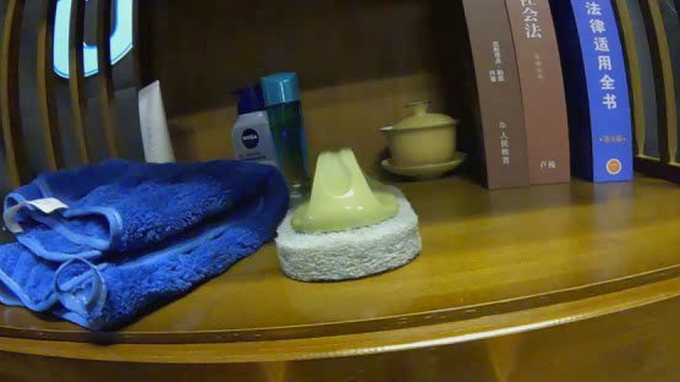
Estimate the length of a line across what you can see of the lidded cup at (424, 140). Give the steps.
Real size ≈ 6.6 cm
Edges: (387, 140), (456, 140)
Apparent size = 456 - 387 = 69 px
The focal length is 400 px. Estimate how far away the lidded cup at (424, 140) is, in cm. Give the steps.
Depth = focal length * real size / apparent size = 400 * 6.6 / 69 = 38.3 cm
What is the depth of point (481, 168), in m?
0.326
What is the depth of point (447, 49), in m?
0.417
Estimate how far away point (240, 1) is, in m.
0.384
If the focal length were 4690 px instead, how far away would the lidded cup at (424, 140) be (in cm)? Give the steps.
Depth = focal length * real size / apparent size = 4690 * 6.6 / 69 = 448.6 cm
